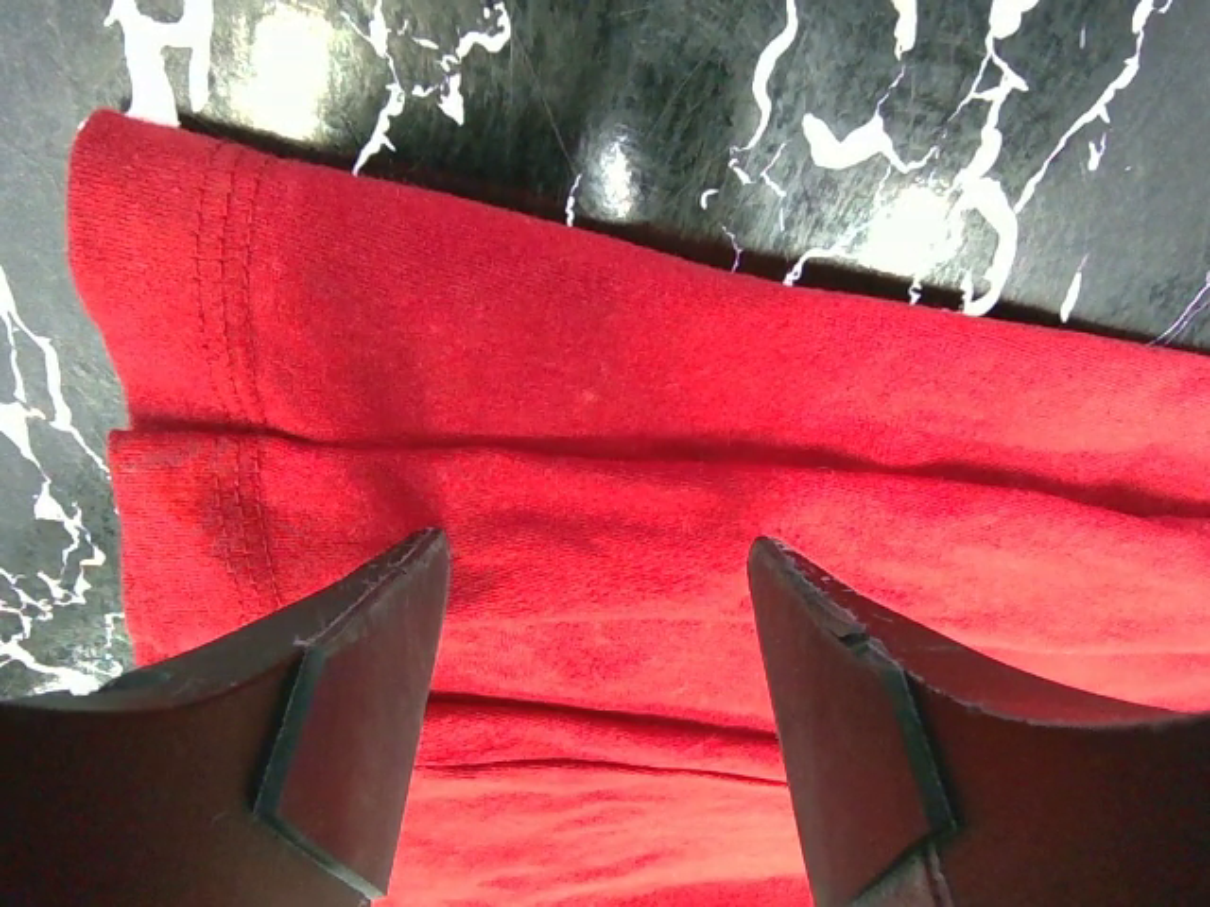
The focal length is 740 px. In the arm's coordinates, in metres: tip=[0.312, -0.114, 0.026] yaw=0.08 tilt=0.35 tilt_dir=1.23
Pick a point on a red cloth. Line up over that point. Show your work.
Red cloth: pixel (363, 363)
Spot straight below the gripper: (597, 550)
Offset right in the image ≈ -0.041 m
Offset up in the image ≈ 0.042 m
Image right, in the arm's axes = (cos(yaw), sin(yaw)) = (cos(0.08), sin(0.08)) = (0.997, 0.080)
Image up, in the arm's axes = (-sin(yaw), cos(yaw)) = (-0.080, 0.997)
Move = offset right * image right + offset up * image up = -0.041 * (0.997, 0.080) + 0.042 * (-0.080, 0.997) = (-0.044, 0.039) m
Goal = tip + move = (0.312, -0.114) + (-0.044, 0.039) = (0.268, -0.075) m
Length of the move = sqrt((-0.044)^2 + 0.039^2) = 0.059 m
Lined up before moving (within 0.02 m)? 0.059 >= 0.02, so no
